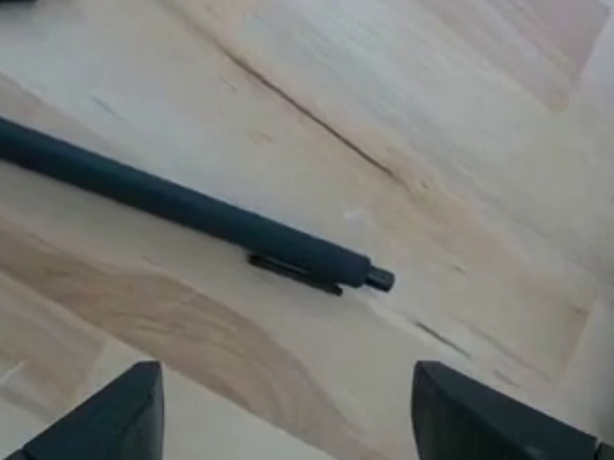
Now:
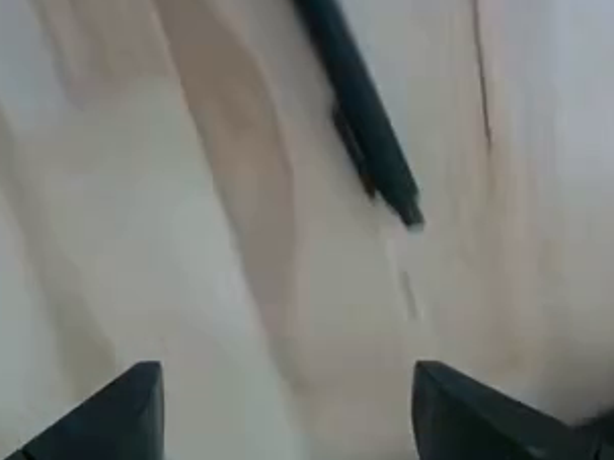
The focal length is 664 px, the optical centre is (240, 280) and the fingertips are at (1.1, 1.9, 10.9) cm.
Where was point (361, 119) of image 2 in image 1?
[276, 245]
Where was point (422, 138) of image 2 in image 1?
[336, 219]
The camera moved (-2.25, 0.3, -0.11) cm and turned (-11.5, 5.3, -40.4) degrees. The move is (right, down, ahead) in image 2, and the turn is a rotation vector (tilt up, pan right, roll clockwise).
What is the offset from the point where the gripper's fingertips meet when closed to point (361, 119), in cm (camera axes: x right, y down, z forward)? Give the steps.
Match in image 1: (276, 245)
Lens distortion: small
Corrected for the turn = (276, 245) rotated by (11.5, -5.3, 40.4) degrees = (280, 131)
Shift in x = 280 − 361 = -81 px
Pixels from centre = 280 − 240 = 40 px
Depth = (focal length × move right − pixels from centre × move ahead) / shift = (664 × (-2.25) − 40 × (-0.11)) / (-81) = (-1494 − (-4.4)) / (-81) = -1489.6 / (-81) = 18.4 cm
Right of the camera = (x − centre x) × depth / focal length = (361 − 240) × 18.4 / 664 = 3.4 cm
Down from the camera = (y − centre y) × depth / focal length = (119 − 280) × 18.4 / 664 = -4.5 cm
Offset = (right, down, depth) − fingertips = (3.4, -4.5, 18.4) − (1.1, 1.9, 10.9) = (2.3, -6.4, 7.5) cm
Would the fingertips close on that exact spot? no
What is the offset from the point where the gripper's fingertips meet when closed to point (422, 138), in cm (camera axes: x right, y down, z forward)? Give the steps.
Match in image 1: (336, 219)
Lens distortion: small
Corrected for the turn = (336, 219) rotated by (11.5, -5.3, 40.4) degrees = (343, 151)
Shift in x = 343 − 422 = -79 px
Pixels from centre = 343 − 240 = 103 px
Depth = (focal length × move right − pixels from centre × move ahead) / shift = (664 × (-2.25) − 103 × (-0.11)) / (-79) = (-1494 − (-11.33)) / (-79) = -1482.67 / (-79) = 18.8 cm
Right of the camera = (x − centre x) × depth / focal length = (422 − 240) × 18.8 / 664 = 5.2 cm
Down from the camera = (y − centre y) × depth / focal length = (138 − 280) × 18.8 / 664 = -4.0 cm
Offset = (right, down, depth) − fingertips = (5.2, -4.0, 18.8) − (1.1, 1.9, 10.9) = (4.1, -5.9, 7.9) cm
Would the fingertips close on that exact spot? no
